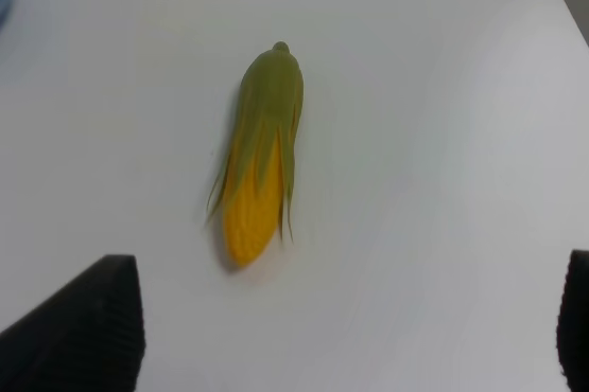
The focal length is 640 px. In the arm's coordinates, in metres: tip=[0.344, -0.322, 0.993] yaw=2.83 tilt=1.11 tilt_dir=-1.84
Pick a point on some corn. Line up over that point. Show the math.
Corn: at (261, 160)
Where the gripper would land: below the picture
Offset right in the picture ≈ -0.074 m
Offset up in the picture ≈ 0.216 m
Picture right, in the arm's axes = (cos(yaw), sin(yaw)) = (cos(2.83), sin(2.83)) = (-0.952, 0.307)
Picture up, in the arm's axes = (-sin(yaw), cos(yaw)) = (-0.307, -0.952)
Move = offset right × picture right + offset up × picture up = -0.074 × (-0.952, 0.307) + 0.216 × (-0.307, -0.952) = (0.004, -0.228) m
Goal = tip + move = (0.344, -0.322) + (0.004, -0.228) = (0.348, -0.550) m
Length of the move = √(0.004² + (-0.228)²) = 0.228 m
Already lined up (within 0.02 m)? 0.228 ≥ 0.02, so no
